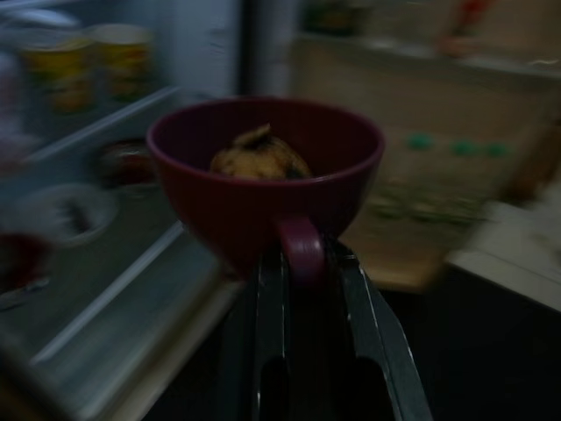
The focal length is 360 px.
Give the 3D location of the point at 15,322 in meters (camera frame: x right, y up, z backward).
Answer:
(-0.370, -0.163, -0.497)

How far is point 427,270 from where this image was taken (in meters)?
0.840

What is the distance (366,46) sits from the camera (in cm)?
42.9

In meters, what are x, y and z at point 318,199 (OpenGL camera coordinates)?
(0.011, 0.002, -0.105)

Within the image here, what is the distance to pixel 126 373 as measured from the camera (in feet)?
2.212

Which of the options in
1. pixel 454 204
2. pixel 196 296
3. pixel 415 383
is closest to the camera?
pixel 415 383

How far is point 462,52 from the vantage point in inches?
16.70

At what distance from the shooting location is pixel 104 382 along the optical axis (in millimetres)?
647

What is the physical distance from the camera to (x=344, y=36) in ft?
1.415

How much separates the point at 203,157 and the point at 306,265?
0.094m

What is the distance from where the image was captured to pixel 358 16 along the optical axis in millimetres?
416

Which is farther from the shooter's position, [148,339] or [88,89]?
[148,339]

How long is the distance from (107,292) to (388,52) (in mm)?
538

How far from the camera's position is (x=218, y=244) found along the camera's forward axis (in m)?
0.120

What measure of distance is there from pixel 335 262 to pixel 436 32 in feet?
1.403

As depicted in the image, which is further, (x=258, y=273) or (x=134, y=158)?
(x=134, y=158)

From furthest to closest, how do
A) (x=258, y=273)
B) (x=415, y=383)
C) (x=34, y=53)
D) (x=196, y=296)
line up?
(x=196, y=296), (x=34, y=53), (x=258, y=273), (x=415, y=383)

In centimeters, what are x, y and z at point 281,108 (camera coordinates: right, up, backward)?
(0.0, 4.7, -17.1)

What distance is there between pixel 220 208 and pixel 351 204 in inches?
1.69

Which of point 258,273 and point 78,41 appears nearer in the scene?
point 258,273

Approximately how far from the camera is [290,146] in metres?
0.176

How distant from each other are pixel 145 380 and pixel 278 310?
2.627ft

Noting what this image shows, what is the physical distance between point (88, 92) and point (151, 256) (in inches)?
11.40
